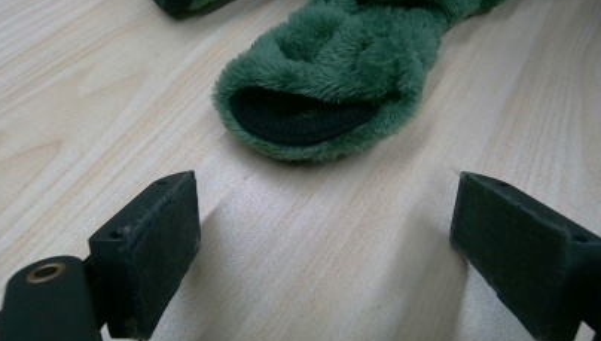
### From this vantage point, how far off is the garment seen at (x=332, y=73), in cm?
10.2 cm

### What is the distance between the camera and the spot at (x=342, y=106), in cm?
10.3 cm

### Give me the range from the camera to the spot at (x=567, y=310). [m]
0.057 m

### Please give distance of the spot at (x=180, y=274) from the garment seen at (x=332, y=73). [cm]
7.2 cm

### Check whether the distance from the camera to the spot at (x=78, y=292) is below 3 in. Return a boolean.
True

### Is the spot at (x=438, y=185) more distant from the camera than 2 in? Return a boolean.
True

